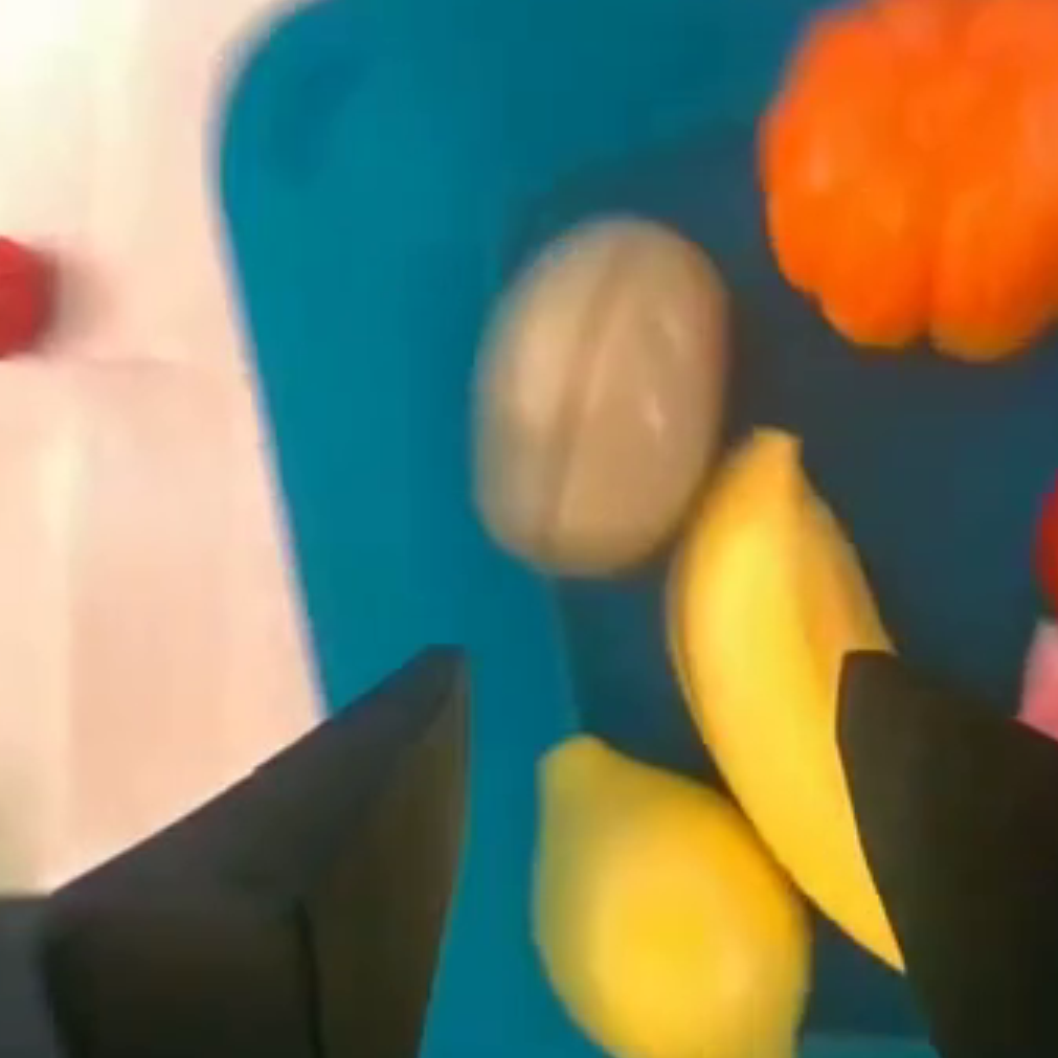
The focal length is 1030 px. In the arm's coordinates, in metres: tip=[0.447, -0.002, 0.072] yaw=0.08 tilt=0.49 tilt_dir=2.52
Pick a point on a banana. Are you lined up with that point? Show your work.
Banana: pixel (758, 682)
Where the gripper would land: (736, 665)
Error right in the image ≈ 0.004 m
Error up in the image ≈ -0.003 m
Image right, in the arm's axes = (cos(yaw), sin(yaw)) = (cos(0.08), sin(0.08)) = (0.997, 0.080)
Image up, in the arm's axes = (-sin(yaw), cos(yaw)) = (-0.080, 0.997)
Move = error right × image right + error up × image up = 0.004 × (0.997, 0.080) + (-0.003) × (-0.080, 0.997) = (0.004, -0.003) m
Target = tip + move = (0.447, -0.002) + (0.004, -0.003) = (0.451, -0.005) m
Length of the move = √(0.004² + (-0.003)²) = 0.005 m
Lined up (within 0.02 m)? 0.005 < 0.02, so yes
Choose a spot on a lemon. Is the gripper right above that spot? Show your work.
Lemon: pixel (648, 918)
Where the gripper would land: (736, 665)
Error right in the image ≈ -0.012 m
Error up in the image ≈ -0.040 m
Image right, in the arm's axes = (cos(yaw), sin(yaw)) = (cos(0.08), sin(0.08)) = (0.997, 0.080)
Image up, in the arm's axes = (-sin(yaw), cos(yaw)) = (-0.080, 0.997)
Move = error right × image right + error up × image up = -0.012 × (0.997, 0.080) + (-0.040) × (-0.080, 0.997) = (-0.009, -0.041) m
Target = tip + move = (0.447, -0.002) + (-0.009, -0.041) = (0.438, -0.043) m
Length of the move = √((-0.009)² + (-0.041)²) = 0.042 m
Lined up (within 0.02 m)? 0.042 ≥ 0.02, so no
